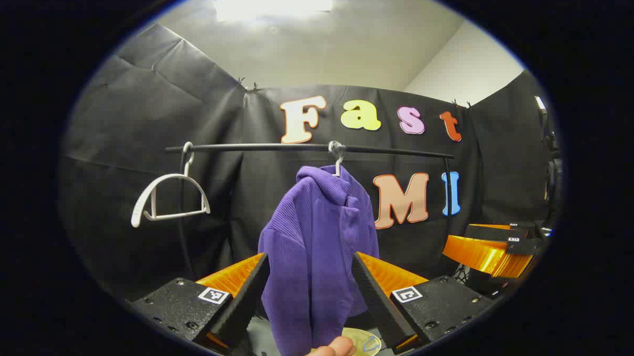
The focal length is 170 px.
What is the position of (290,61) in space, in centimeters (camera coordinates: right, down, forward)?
(-30.3, -161.6, 157.6)

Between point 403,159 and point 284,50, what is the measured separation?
1.871 m

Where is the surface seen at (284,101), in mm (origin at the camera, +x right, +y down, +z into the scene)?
(-199, -541, 937)

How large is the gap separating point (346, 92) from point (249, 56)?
1.534 meters

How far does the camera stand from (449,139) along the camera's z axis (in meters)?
0.812

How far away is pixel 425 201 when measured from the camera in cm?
72.2

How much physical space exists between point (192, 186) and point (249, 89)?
90.2 cm

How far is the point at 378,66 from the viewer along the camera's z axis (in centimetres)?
156.4

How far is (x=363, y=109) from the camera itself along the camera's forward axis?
0.887 m

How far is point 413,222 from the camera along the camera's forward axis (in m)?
0.710

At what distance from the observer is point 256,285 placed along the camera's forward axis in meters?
0.092

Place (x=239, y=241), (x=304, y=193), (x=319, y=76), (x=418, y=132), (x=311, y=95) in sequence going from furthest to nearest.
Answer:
(x=319, y=76) → (x=311, y=95) → (x=418, y=132) → (x=239, y=241) → (x=304, y=193)

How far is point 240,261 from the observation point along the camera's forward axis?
66.0cm

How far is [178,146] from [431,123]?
1328mm

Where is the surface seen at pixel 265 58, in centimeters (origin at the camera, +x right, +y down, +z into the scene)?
(-60.9, -165.3, 149.2)

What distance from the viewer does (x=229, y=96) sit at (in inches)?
29.93

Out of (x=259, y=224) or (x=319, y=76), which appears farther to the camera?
(x=319, y=76)

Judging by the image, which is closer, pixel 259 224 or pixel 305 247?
pixel 305 247

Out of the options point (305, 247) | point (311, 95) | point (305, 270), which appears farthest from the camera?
point (311, 95)

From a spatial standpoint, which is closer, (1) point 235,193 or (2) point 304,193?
(2) point 304,193

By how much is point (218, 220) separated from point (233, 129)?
0.541 meters

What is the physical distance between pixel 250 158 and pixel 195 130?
33.4 cm

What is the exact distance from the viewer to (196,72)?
1.506 feet
